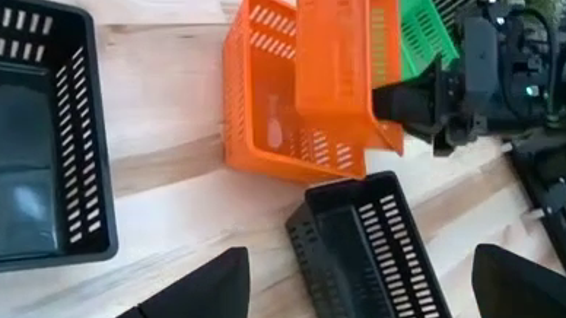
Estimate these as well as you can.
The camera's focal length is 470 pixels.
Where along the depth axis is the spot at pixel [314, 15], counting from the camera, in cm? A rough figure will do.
35

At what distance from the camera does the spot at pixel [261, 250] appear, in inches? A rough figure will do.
15

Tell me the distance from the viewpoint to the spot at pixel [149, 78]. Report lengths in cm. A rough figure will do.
38

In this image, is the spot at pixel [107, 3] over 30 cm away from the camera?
Yes.

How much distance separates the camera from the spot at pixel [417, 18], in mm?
601

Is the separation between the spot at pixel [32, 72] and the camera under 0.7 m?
Yes.

